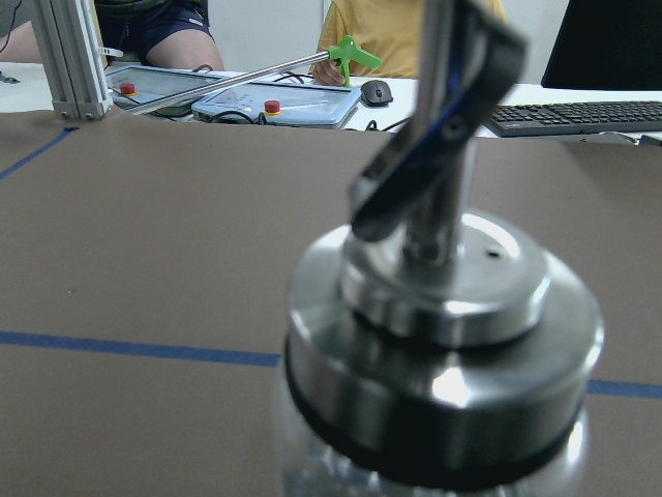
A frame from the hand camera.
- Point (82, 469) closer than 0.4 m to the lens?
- Yes.
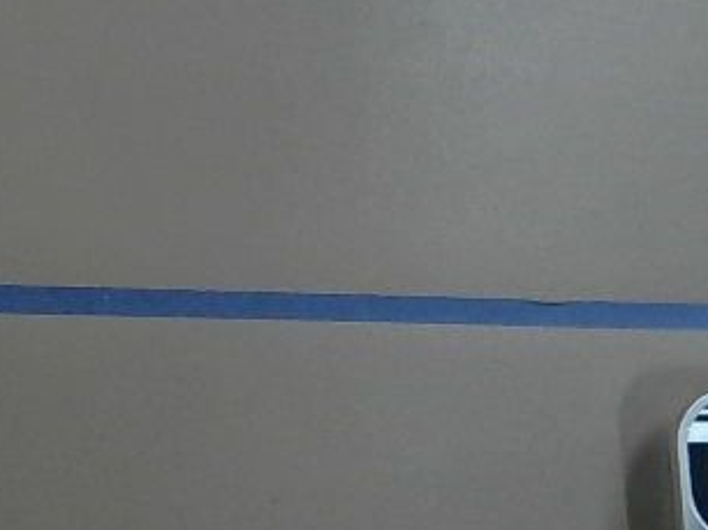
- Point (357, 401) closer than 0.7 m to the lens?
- Yes.
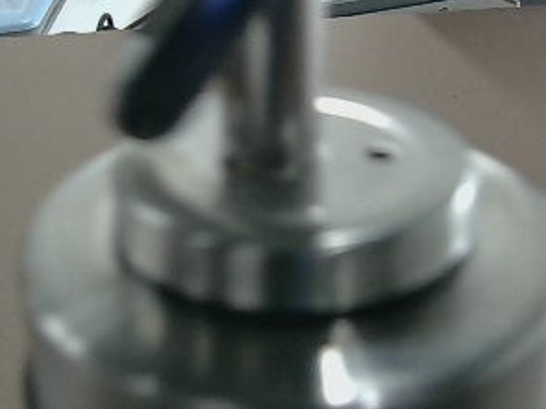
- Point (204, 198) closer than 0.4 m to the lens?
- Yes.
